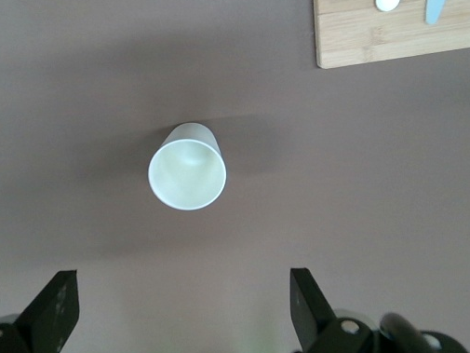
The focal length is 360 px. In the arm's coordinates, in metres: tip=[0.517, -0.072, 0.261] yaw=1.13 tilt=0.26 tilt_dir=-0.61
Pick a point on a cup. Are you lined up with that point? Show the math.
Cup: at (188, 169)
Spot straight below the gripper: (205, 112)
Gap right in the image ≈ -0.020 m
Gap up in the image ≈ -0.066 m
Image right, in the arm's axes = (cos(yaw), sin(yaw)) = (cos(1.13), sin(1.13)) = (0.427, 0.904)
Image up, in the arm's axes = (-sin(yaw), cos(yaw)) = (-0.904, 0.427)
Move = gap right · image right + gap up · image up = -0.020 · (0.427, 0.904) + (-0.066) · (-0.904, 0.427) = (0.051, -0.046) m
Target = tip + move = (0.517, -0.072) + (0.051, -0.046) = (0.568, -0.118) m
Distance to move = √(0.051² + (-0.046)²) = 0.069 m
Lined up (within 0.02 m)? 0.069 ≥ 0.02, so no
